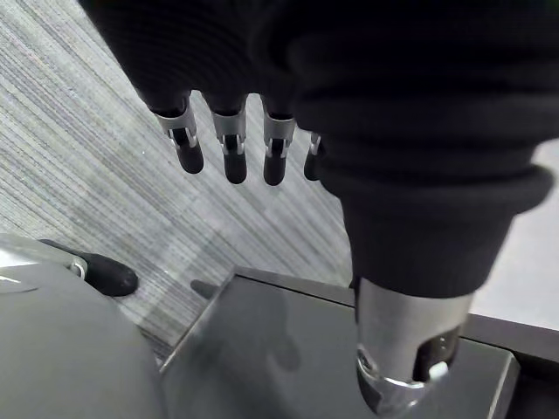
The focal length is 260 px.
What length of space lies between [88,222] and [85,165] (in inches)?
4.19

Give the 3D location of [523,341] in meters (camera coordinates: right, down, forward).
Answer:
(0.112, 0.059, 0.124)

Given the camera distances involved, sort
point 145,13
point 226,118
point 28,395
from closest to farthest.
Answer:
point 145,13, point 28,395, point 226,118

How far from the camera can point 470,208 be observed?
5.1 cm

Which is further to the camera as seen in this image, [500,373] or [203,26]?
[500,373]

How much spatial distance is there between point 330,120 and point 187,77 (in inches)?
1.85

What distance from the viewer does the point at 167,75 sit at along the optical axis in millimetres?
78

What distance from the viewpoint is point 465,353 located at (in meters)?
0.138

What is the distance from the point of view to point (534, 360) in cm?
11.7

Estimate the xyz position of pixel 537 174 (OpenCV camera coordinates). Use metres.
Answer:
(0.049, -0.008, 0.051)

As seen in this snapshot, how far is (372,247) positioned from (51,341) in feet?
0.517

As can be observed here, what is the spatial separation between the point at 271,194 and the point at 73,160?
0.408 metres

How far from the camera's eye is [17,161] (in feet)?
1.481

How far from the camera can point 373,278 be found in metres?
0.070

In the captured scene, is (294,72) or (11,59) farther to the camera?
(11,59)

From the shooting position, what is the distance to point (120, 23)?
0.207 ft

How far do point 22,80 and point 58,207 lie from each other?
0.735 feet

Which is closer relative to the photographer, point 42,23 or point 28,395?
point 28,395

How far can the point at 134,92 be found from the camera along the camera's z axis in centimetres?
53.7

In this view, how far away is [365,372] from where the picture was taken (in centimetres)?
8.4

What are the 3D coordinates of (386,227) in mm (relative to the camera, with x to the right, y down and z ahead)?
(23, 2, 61)

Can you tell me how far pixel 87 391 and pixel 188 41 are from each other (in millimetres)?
148

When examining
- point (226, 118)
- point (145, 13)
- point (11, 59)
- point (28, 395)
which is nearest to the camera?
point (145, 13)
